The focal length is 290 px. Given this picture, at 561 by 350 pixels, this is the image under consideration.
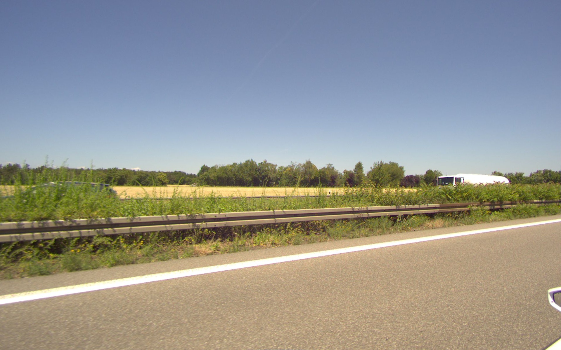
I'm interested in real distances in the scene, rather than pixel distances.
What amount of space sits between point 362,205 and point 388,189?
1350 millimetres

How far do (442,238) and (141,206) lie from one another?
7.24 m

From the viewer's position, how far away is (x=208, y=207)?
20.5 ft

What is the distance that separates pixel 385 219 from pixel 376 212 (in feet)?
1.11

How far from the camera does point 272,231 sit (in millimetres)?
6987

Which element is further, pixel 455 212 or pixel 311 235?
pixel 455 212

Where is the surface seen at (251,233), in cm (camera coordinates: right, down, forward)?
(-76, 134, 707)

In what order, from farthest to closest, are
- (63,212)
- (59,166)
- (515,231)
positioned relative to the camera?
(515,231) > (59,166) > (63,212)

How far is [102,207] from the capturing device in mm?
5133

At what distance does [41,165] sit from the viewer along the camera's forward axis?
5.45 meters

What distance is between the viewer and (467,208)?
12.2 m

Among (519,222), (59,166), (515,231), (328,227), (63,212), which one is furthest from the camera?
(519,222)

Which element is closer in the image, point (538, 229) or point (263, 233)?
point (263, 233)

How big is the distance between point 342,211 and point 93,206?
596 cm

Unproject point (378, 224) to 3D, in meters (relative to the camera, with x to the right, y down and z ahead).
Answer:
(2.93, 1.40, 8.81)

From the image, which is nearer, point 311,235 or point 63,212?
point 63,212

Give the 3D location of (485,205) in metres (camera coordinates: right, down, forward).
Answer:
(8.33, 1.10, 11.81)

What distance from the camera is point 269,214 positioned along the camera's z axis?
702 centimetres

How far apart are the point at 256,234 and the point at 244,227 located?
56 centimetres

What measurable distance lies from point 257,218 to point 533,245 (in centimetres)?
658

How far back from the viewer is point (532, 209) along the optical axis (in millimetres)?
13630

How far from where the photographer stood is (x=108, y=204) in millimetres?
5489

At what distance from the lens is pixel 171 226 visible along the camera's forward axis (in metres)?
5.73
